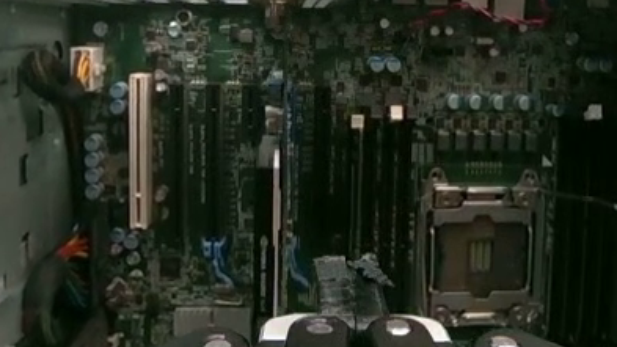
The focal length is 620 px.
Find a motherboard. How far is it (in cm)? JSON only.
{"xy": [272, 134], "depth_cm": 30.1}
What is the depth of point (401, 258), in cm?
36.2
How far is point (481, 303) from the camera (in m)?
0.36
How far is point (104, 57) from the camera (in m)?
0.35
